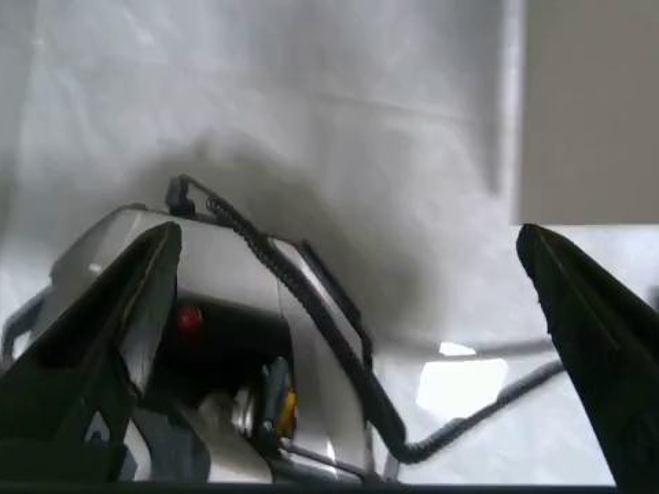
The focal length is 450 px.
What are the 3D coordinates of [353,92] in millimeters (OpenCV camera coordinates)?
(41, -269, 781)

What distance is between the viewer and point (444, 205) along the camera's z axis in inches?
30.24

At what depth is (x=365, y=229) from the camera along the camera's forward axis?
78.8 centimetres

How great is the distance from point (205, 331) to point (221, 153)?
0.38m

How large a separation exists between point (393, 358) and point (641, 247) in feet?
1.43

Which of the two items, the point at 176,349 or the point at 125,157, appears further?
the point at 125,157

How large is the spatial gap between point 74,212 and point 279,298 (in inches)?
22.46

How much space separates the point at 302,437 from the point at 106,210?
1.907ft

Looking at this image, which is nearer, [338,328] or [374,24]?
[338,328]

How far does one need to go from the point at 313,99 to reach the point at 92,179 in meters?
0.46

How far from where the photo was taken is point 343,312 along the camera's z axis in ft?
1.88

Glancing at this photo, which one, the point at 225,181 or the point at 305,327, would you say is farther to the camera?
the point at 225,181

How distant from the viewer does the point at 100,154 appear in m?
0.86

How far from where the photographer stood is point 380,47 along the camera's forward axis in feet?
2.52

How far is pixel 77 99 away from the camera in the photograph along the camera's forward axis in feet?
2.82

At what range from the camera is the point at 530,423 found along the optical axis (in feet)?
2.50

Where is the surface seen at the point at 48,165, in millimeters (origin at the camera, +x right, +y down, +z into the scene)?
(-562, -164, 881)

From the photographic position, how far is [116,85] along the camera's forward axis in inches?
33.27

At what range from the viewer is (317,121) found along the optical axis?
31.14 inches

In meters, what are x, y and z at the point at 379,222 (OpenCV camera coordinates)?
(0.086, -0.042, 0.784)

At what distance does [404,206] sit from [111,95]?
1.943 ft
